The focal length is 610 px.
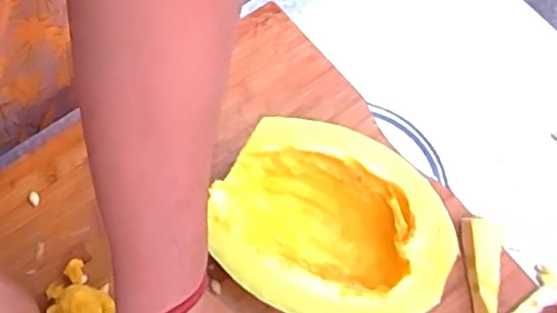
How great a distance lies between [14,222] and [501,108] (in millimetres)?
455

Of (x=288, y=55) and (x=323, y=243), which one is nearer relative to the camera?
(x=323, y=243)

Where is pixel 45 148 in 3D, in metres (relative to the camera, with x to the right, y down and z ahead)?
(-0.199, -0.007, 0.505)

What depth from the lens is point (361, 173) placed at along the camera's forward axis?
45.7 cm

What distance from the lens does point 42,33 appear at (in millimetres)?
597

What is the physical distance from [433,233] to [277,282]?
114 mm

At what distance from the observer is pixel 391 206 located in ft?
1.508

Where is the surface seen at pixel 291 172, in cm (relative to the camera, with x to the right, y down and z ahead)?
(0.8, 1.2, 47.5)

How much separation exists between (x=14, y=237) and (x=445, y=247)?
1.080ft

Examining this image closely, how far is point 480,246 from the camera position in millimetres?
507

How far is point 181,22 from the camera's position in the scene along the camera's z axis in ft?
0.845

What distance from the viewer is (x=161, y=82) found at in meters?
0.268

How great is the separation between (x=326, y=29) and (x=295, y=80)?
141 mm

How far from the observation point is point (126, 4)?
9.97 inches

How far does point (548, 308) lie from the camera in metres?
0.505

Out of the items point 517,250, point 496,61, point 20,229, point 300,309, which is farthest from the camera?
point 496,61

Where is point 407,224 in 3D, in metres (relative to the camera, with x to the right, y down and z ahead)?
(0.090, 0.048, 0.452)

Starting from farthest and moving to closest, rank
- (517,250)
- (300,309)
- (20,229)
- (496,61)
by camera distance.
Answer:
1. (496,61)
2. (517,250)
3. (20,229)
4. (300,309)

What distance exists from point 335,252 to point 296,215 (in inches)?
1.64

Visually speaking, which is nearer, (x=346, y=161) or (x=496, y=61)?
(x=346, y=161)

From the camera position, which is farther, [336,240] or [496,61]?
[496,61]

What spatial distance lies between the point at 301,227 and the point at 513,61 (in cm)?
28.8

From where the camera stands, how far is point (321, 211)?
0.494 meters
